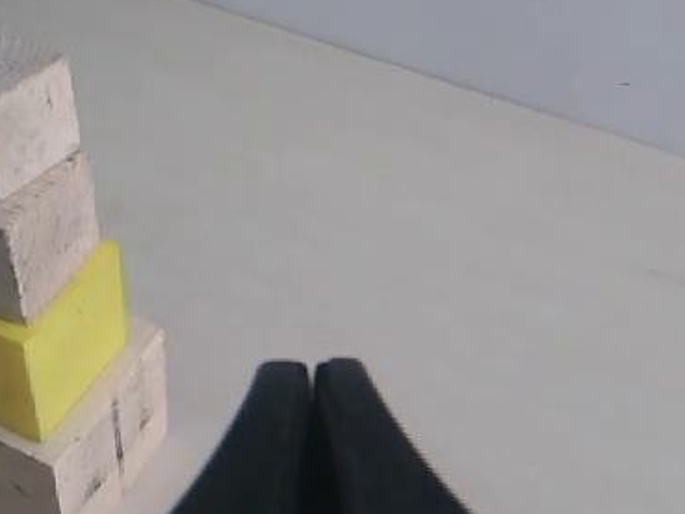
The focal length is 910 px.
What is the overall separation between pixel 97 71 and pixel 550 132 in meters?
0.356

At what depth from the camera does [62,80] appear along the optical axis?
0.303 m

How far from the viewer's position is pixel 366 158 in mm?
655

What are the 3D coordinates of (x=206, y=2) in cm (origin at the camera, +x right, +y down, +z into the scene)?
(-12.3, -23.1, 81.3)

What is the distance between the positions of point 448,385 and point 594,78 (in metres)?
0.301

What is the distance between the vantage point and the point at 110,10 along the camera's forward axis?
0.785m

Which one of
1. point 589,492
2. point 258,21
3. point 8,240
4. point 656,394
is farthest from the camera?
point 258,21

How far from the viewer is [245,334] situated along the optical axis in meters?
0.520

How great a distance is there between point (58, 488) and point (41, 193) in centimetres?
13.0

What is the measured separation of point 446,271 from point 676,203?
0.615ft

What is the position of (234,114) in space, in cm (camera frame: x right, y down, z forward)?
(-8.1, -10.8, 68.3)

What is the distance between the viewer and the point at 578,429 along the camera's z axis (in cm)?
49.4

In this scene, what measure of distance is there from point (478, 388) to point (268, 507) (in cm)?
43.4

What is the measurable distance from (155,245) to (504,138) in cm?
28.0

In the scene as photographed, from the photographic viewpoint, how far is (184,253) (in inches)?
22.27

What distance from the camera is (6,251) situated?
0.303 meters

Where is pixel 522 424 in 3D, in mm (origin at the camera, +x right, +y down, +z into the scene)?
(93, 86, 493)

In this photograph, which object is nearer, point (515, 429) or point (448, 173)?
point (515, 429)

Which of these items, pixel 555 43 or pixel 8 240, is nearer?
pixel 8 240

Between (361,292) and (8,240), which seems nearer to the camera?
(8,240)

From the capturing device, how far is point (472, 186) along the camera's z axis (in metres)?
0.642

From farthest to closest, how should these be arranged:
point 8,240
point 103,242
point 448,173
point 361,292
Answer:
point 448,173
point 361,292
point 103,242
point 8,240

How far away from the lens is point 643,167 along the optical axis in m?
0.676
